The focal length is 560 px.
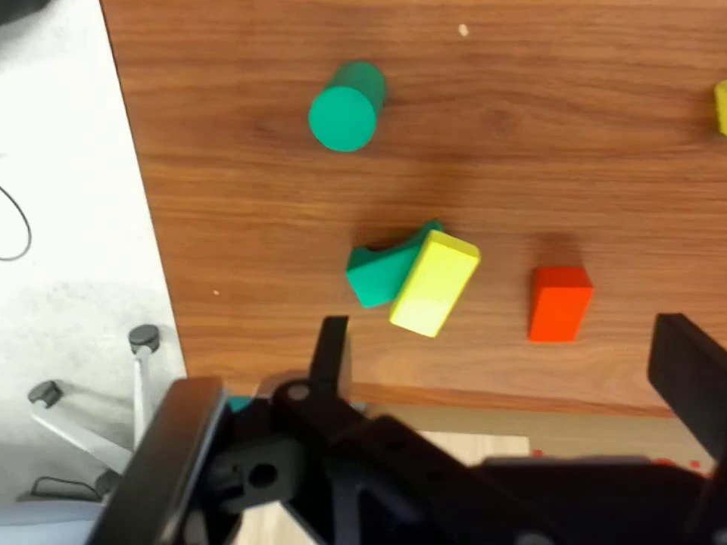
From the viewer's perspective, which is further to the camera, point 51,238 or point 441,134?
point 51,238

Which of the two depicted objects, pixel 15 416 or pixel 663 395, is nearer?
pixel 663 395

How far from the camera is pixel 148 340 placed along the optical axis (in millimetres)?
1483

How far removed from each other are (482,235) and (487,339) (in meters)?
0.08

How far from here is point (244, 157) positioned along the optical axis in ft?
1.11

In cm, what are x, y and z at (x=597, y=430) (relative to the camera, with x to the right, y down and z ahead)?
(17.7, 11.9, 40.6)

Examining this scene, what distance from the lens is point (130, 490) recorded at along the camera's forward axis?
8.9 cm

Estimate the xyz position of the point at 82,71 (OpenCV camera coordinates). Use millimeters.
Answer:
(-559, -403, 1166)

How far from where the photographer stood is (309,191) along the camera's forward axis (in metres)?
0.34

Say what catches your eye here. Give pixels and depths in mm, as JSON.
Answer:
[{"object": "green block", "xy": [345, 114], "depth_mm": 260}]

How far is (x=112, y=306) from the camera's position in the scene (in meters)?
1.47

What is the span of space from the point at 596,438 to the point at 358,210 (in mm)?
253

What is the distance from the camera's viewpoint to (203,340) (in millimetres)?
415

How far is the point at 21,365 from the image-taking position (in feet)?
5.35

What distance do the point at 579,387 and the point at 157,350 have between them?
4.387 ft

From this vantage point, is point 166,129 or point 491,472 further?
point 166,129

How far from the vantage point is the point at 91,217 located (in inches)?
52.94

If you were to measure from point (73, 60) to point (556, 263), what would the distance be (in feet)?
3.76
